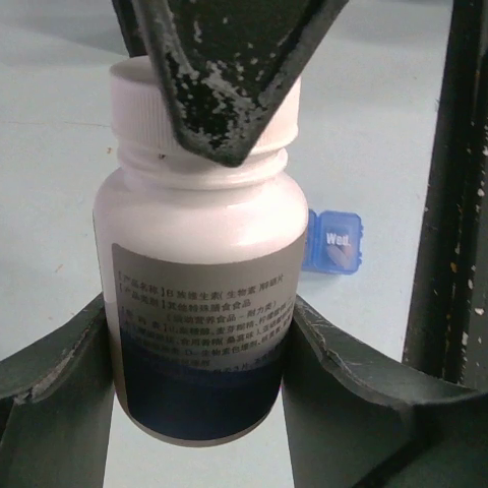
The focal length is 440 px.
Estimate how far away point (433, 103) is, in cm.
32.9
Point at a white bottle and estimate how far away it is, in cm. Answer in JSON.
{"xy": [200, 223], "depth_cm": 8.5}
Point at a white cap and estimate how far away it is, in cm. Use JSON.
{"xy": [140, 116], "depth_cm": 8.0}
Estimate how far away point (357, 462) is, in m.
0.073
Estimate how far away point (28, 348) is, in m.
0.093
